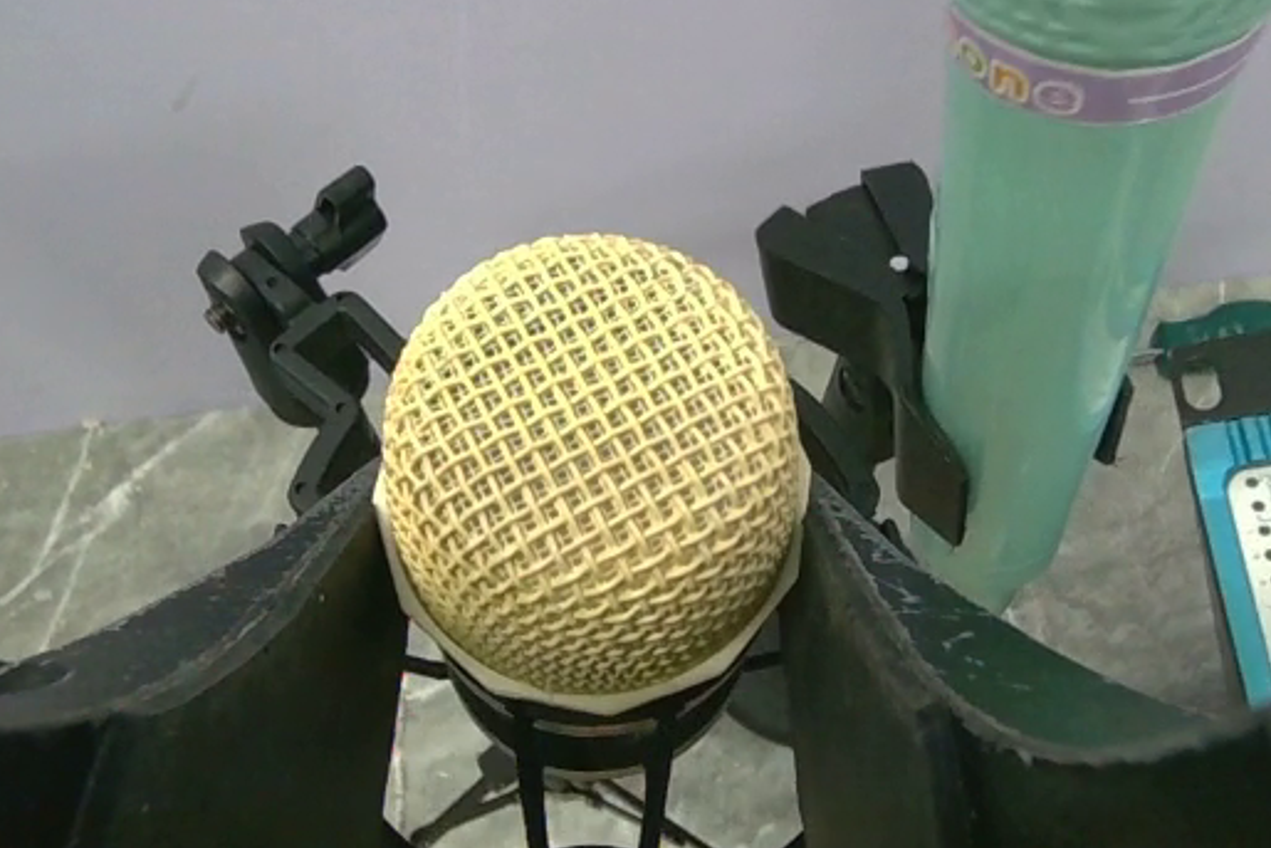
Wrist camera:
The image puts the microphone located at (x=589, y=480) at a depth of 114 mm.
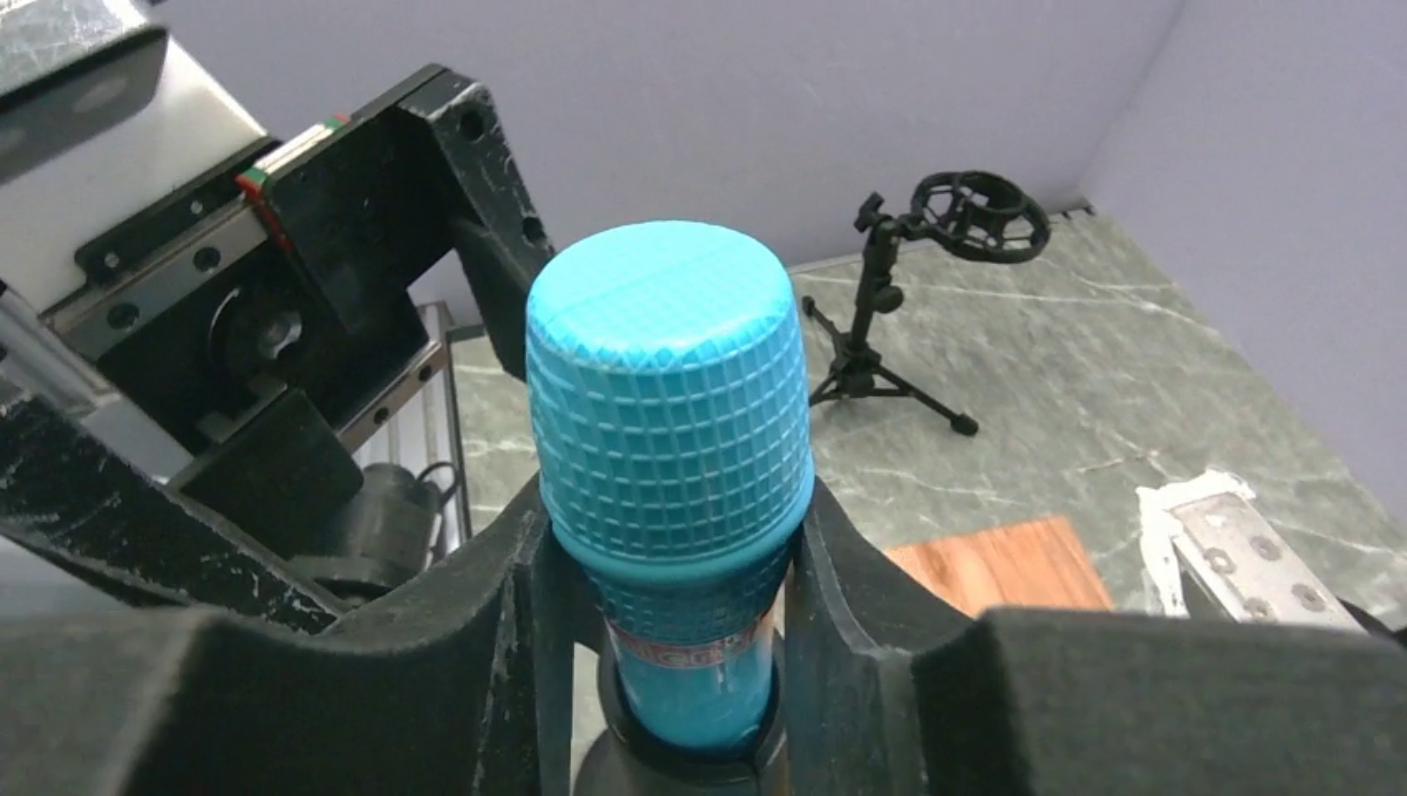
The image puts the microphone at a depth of 87 mm.
